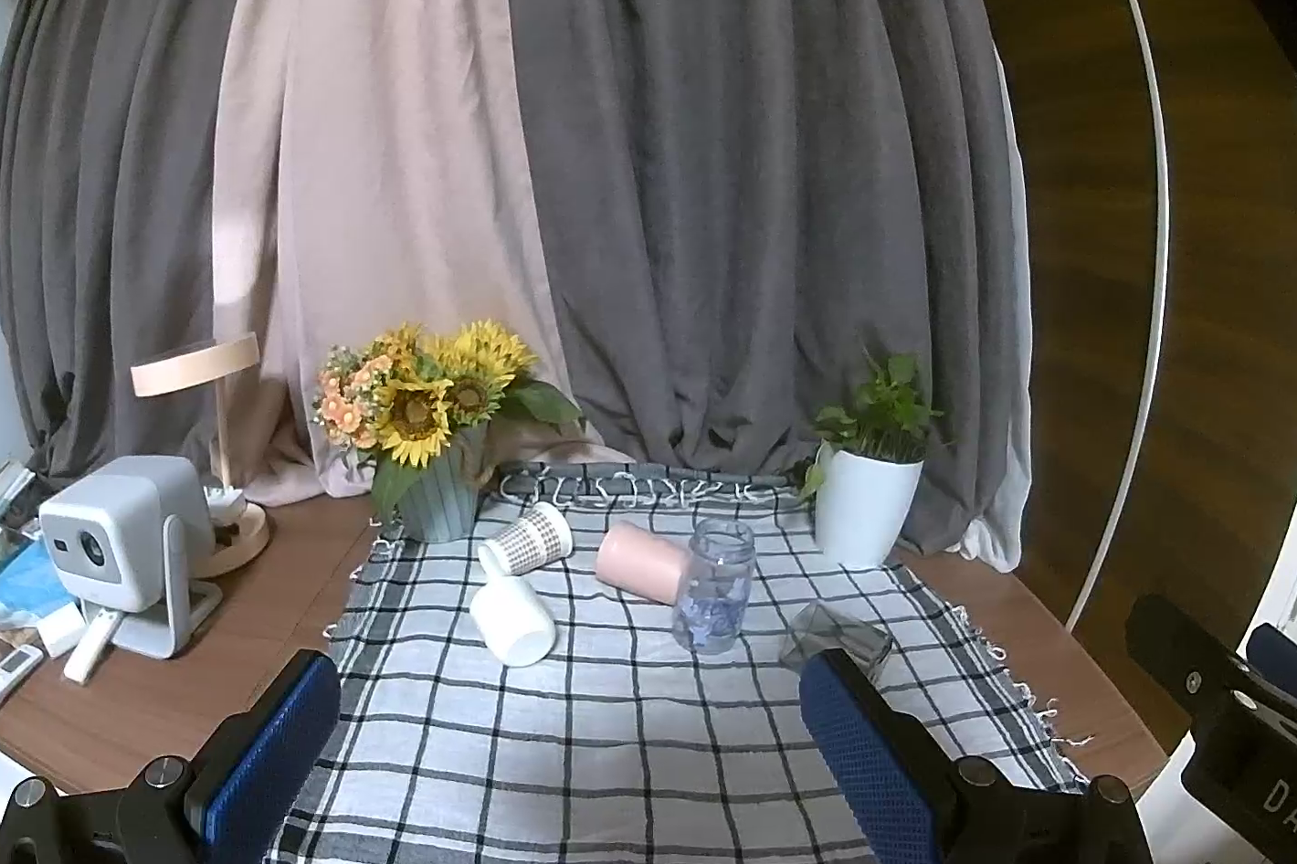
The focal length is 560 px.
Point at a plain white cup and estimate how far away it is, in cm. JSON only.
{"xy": [518, 630], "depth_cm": 48.3}
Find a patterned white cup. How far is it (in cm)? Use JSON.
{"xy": [538, 539], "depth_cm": 63.9}
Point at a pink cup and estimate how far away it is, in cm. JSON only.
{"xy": [634, 560], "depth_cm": 58.9}
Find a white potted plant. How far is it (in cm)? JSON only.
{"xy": [862, 478], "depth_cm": 60.5}
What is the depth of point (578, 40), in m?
0.541
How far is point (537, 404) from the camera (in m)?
0.716
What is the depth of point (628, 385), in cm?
77.5
